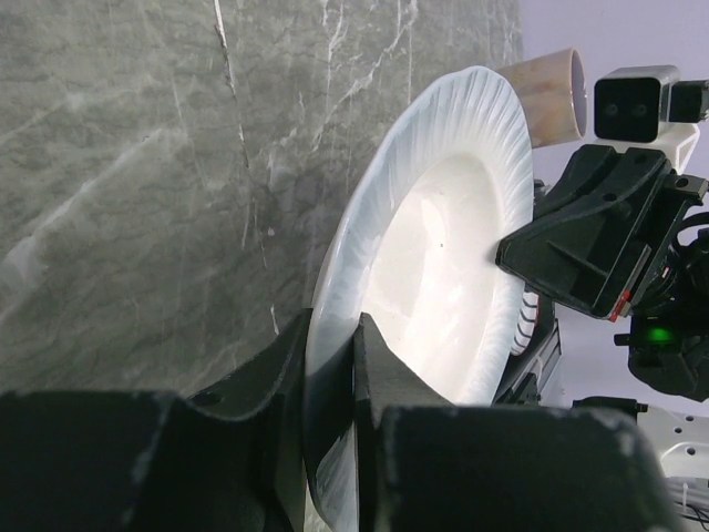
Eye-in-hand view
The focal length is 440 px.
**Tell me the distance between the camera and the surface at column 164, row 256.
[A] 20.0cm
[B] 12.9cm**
A

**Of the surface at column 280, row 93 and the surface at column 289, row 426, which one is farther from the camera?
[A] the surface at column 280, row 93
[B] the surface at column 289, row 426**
A

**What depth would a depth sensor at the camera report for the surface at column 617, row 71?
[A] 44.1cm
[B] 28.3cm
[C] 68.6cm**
B

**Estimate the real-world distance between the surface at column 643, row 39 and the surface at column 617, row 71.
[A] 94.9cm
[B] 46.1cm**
B

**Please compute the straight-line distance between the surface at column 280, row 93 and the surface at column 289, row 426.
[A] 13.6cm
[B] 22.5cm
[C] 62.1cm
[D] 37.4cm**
B

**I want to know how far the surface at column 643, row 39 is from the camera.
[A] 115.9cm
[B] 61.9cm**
B

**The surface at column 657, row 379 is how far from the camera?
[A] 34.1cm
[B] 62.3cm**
A

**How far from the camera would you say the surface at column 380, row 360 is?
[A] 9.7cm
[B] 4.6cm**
A

